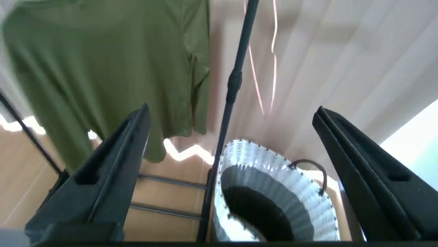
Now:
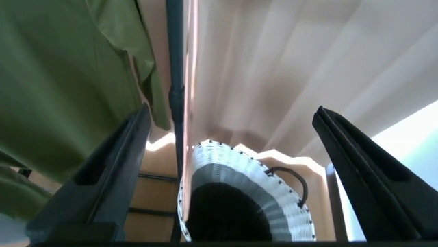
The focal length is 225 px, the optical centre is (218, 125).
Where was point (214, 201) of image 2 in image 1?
[238, 204]
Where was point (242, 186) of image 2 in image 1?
[264, 188]
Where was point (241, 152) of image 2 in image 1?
[267, 149]
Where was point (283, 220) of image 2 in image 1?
[305, 216]
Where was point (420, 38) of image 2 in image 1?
[407, 52]
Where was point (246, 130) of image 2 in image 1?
[266, 141]
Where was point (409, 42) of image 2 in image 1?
[399, 56]
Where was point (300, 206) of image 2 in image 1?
[321, 195]
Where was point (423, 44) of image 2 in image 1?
[410, 57]
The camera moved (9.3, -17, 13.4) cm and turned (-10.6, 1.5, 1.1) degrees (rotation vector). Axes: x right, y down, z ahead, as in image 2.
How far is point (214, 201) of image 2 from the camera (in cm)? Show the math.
Match in image 1: (238, 204)
Lens distortion: small
With the camera's turn undone = (238, 204) rotated by (10.6, -1.5, -1.1) degrees = (232, 159)
Parallax in y = 159 - 201 = -42 px
Pixels from centre = 159 - 125 = 34 px
Depth = (focal length * move down - pixels from centre * move ahead) / parallax = (225 * (-17) - 34 * 13.4) / (-42) = (-3825 - 455.6) / (-42) = -4280.6 / (-42) = 101.9 cm
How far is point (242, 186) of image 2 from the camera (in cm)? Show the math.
Match in image 1: (264, 188)
Lens distortion: small
With the camera's turn undone = (264, 188) rotated by (10.6, -1.5, -1.1) degrees = (257, 144)
Parallax in y = 144 - 186 = -42 px
Pixels from centre = 144 - 125 = 19 px
Depth = (focal length * move down - pixels from centre * move ahead) / parallax = (225 * (-17) - 19 * 13.4) / (-42) = (-3825 - 254.6) / (-42) = -4079.6 / (-42) = 97.1 cm
